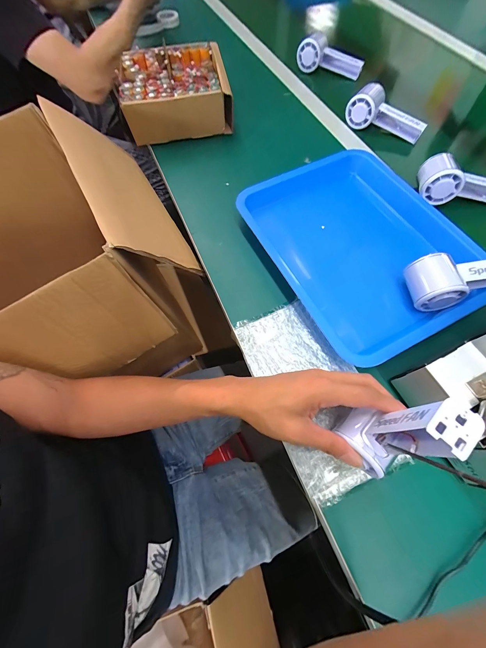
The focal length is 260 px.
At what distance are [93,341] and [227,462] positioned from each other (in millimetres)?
355

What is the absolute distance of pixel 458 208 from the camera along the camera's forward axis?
1.552 feet

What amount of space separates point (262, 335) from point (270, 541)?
0.37 meters

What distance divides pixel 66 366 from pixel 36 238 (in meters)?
0.38

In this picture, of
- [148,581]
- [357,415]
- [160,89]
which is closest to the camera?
[357,415]

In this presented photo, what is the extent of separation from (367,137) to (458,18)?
1052 mm

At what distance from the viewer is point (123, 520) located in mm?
335

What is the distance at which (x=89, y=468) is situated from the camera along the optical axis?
1.085ft

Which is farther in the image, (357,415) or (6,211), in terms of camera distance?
(6,211)

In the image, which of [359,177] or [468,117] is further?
[468,117]

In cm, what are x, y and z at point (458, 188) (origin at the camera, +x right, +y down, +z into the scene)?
(34.9, -21.9, 41.8)

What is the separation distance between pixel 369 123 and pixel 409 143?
92 mm

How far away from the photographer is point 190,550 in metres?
0.39

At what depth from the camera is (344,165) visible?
0.46 meters

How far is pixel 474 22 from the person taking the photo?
3.299 ft

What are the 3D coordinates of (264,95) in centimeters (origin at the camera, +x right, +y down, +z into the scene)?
(4.7, -49.9, 56.6)

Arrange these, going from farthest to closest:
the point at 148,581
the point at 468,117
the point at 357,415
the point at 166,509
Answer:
the point at 468,117 > the point at 166,509 > the point at 148,581 > the point at 357,415

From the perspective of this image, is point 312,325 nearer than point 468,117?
Yes

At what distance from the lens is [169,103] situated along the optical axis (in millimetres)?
466

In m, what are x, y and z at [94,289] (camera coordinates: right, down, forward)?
(-0.174, -0.040, 0.303)

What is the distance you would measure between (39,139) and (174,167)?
254 mm

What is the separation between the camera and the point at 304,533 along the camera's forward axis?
485 mm

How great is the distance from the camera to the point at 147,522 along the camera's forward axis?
1.202 ft
